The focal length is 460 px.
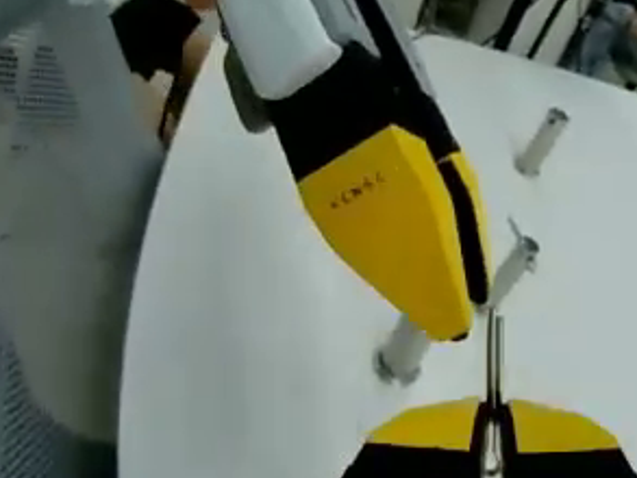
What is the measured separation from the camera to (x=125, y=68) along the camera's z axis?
0.283 m

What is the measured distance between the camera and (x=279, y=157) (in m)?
0.337

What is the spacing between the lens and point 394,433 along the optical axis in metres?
0.091

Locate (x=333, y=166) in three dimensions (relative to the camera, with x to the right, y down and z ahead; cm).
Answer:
(0.3, -1.5, 9.7)

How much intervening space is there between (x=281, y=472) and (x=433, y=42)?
50.0 centimetres

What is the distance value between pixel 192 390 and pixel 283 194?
146 mm

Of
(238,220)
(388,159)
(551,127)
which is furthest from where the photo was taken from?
(551,127)

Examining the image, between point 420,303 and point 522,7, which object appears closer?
point 420,303

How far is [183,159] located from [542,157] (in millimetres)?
296

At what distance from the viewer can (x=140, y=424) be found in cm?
20.2

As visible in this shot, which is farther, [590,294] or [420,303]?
[590,294]

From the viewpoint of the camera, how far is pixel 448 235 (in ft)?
0.325

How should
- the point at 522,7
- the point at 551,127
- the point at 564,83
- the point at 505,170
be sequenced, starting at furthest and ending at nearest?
1. the point at 522,7
2. the point at 564,83
3. the point at 505,170
4. the point at 551,127

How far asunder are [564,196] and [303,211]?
235 millimetres

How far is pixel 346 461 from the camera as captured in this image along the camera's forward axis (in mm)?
206

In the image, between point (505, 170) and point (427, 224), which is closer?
point (427, 224)

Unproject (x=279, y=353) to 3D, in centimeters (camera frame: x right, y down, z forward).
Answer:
(-2.3, 5.9, 24.0)

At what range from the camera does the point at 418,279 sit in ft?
0.327

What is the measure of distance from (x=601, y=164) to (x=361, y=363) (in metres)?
0.356

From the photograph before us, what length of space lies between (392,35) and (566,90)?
50.2 cm

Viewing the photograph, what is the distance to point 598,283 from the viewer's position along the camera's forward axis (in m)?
0.302

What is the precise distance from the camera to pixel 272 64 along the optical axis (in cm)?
9.4

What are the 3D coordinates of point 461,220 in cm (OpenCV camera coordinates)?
(4.2, -0.5, 13.0)
